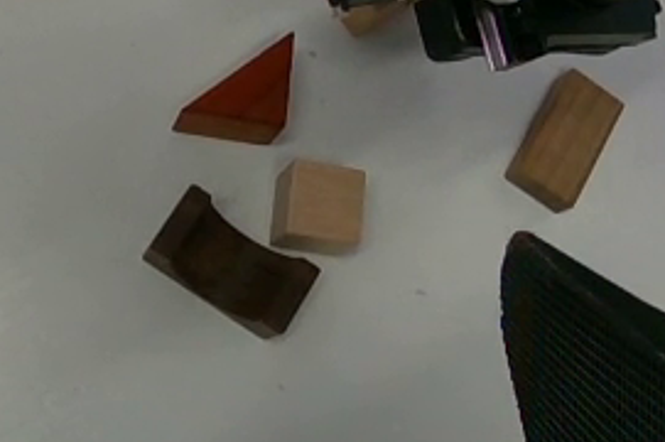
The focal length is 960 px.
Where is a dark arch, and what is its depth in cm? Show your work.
Location: (231, 263)
Edge pixels: (168, 221), (298, 309)
Size in the image = √((298 - 168)² + (309 - 221)²) = 157 px
Real size ≈ 5.9 cm
Depth = focal length × real size / size in the image = 960 × 5.9 / 157 = 36.1 cm
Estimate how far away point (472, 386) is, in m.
0.397
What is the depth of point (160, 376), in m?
0.371
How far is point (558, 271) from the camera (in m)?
0.120
